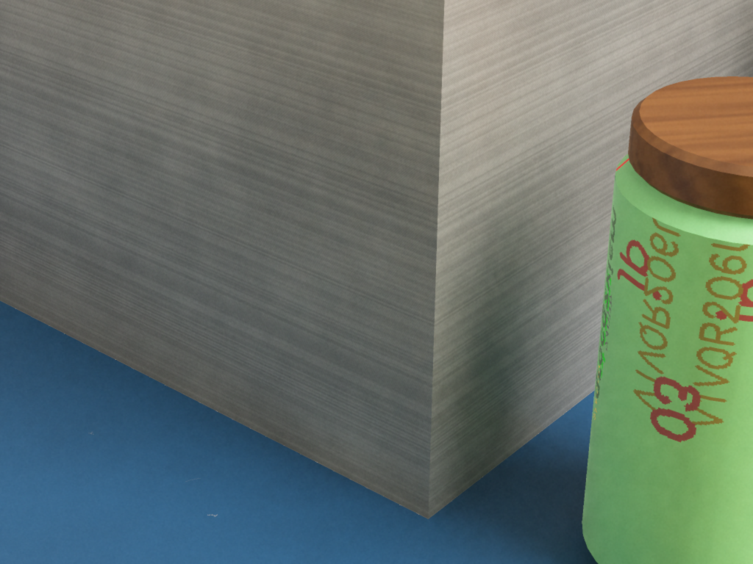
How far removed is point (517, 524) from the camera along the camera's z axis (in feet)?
1.621

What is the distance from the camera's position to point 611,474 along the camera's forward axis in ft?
1.471

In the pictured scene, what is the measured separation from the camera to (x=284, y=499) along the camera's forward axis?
0.505 m

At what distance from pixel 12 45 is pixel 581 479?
0.860 ft

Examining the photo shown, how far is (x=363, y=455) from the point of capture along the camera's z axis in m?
0.506

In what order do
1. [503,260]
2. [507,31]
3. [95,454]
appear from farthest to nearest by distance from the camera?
[95,454]
[503,260]
[507,31]

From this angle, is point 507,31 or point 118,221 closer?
point 507,31

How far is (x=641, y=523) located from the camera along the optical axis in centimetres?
44.3

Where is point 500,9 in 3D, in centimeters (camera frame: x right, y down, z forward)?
(3.6, -8.0, 43.2)

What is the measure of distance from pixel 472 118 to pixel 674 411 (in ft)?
0.342

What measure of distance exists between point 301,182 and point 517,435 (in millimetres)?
126

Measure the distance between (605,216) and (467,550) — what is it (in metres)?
0.131

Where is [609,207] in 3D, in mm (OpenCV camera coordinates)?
(84, -27, 528)

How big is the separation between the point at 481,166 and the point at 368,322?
0.216 feet

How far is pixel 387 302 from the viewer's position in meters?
0.469

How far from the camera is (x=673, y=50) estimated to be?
52.7cm

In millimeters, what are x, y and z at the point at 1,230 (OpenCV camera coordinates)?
(-153, -21, 603)

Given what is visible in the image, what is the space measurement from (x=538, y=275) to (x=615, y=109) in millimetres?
64

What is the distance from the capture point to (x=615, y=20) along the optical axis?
0.488 meters

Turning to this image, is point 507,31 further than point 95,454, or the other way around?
point 95,454

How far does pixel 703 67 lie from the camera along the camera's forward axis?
1.807 feet

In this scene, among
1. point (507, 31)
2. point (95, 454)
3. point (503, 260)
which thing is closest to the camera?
point (507, 31)
